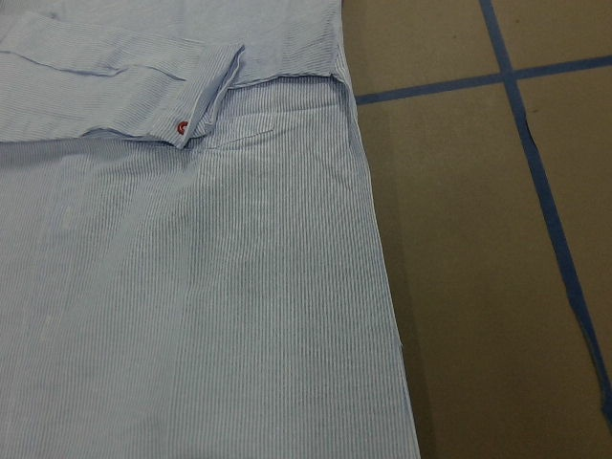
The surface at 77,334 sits 33.4 cm from the camera.
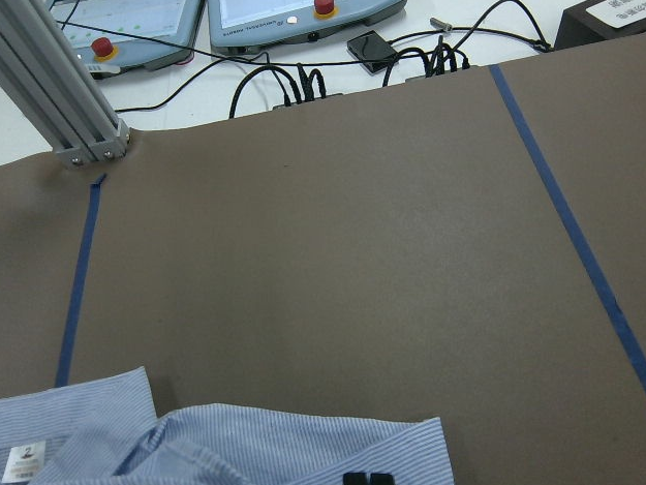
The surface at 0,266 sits 42.6 cm from the camera.
